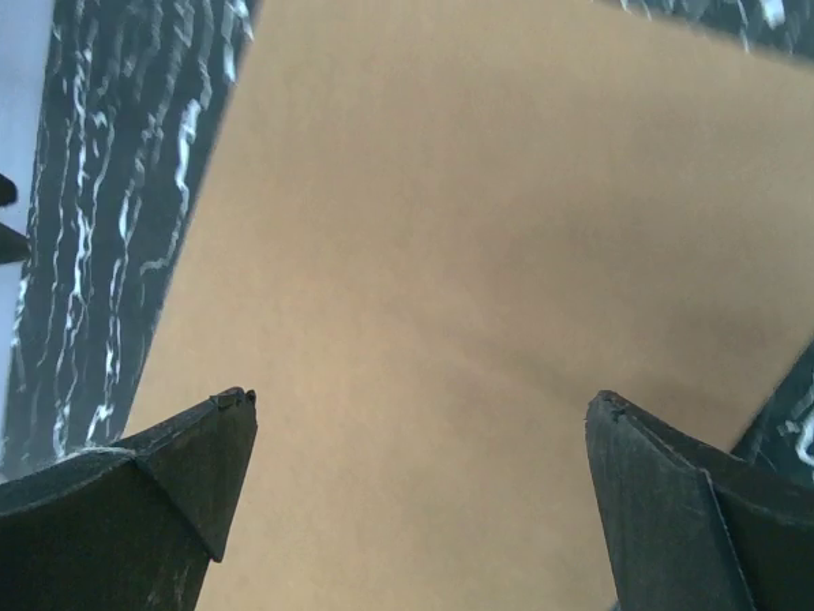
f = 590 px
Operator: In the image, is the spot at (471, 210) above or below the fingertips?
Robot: above
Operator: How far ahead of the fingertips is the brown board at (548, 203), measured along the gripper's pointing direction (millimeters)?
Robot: 98 millimeters
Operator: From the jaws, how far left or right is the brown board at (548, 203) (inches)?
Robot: right by 1.9 inches
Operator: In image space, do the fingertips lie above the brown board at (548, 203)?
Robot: no
